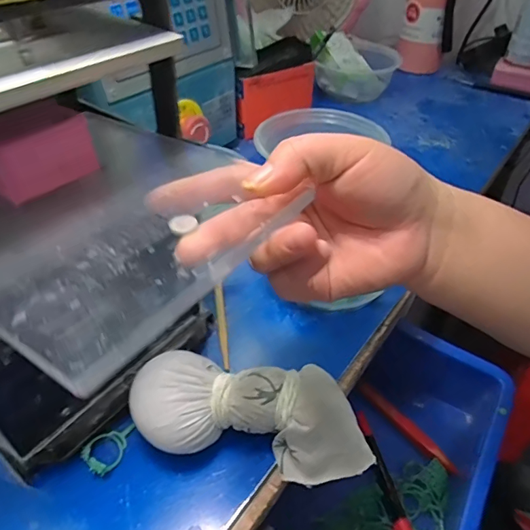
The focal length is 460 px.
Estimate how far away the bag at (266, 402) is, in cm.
27.5
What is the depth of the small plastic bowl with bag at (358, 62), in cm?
70.3
